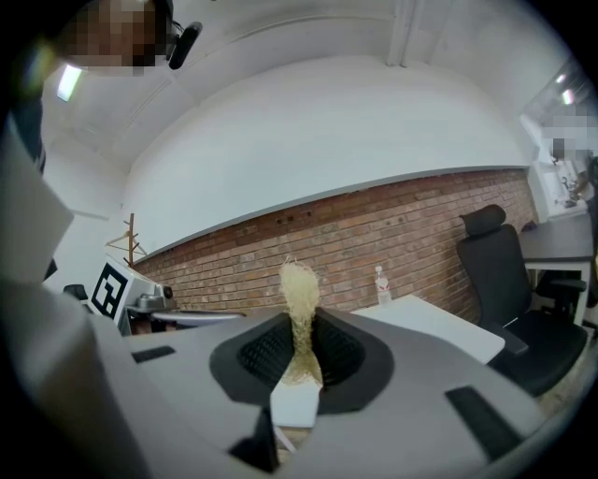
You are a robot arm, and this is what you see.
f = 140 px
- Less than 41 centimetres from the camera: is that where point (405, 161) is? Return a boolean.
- false
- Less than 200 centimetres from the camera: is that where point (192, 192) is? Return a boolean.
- true
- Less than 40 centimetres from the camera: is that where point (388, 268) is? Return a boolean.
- false
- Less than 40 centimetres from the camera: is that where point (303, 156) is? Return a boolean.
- false
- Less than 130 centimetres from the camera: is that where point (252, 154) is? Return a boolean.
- true
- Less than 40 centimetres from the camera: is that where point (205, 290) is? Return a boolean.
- false
